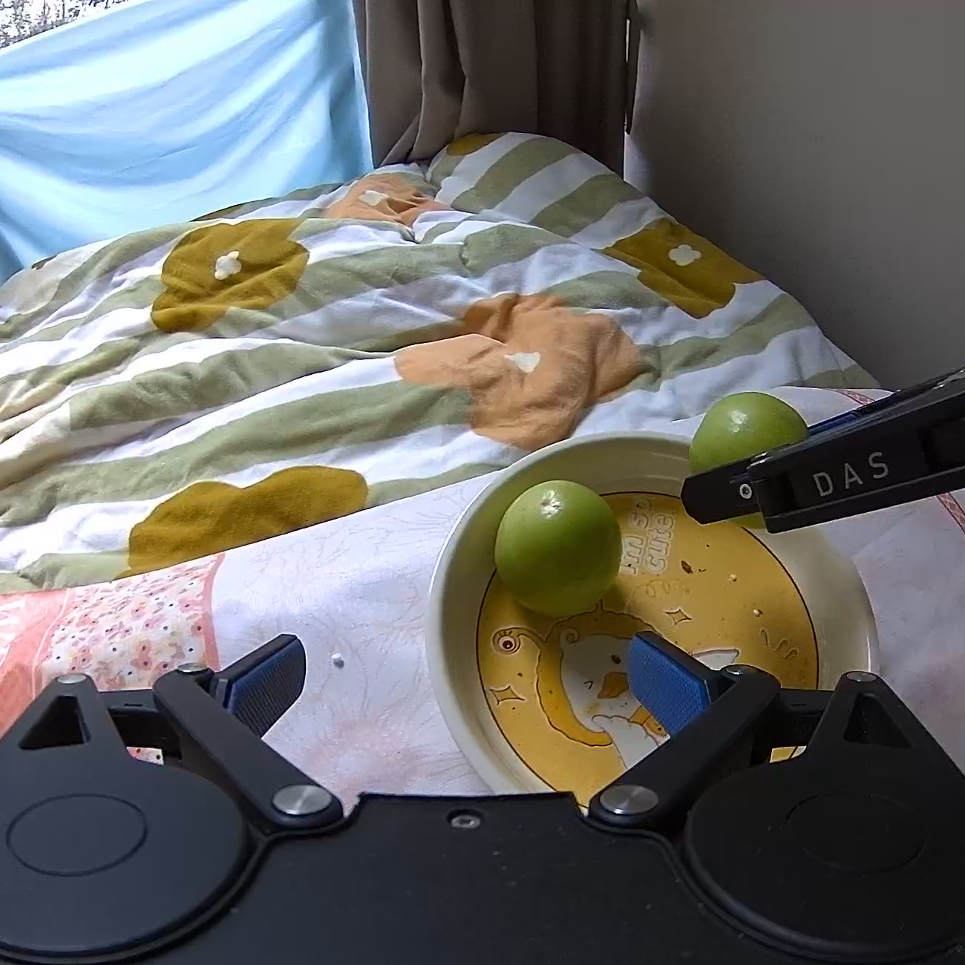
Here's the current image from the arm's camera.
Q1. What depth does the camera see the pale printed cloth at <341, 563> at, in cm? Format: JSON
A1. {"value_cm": 26.9}

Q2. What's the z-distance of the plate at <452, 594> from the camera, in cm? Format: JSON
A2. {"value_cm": 22.2}

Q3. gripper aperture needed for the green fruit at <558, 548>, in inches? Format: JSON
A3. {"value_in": 2.1}

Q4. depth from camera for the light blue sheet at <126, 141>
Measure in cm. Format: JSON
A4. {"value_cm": 87.2}

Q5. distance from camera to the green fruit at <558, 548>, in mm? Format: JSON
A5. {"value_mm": 212}

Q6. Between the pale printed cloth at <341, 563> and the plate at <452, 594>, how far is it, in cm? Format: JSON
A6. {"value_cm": 7.4}

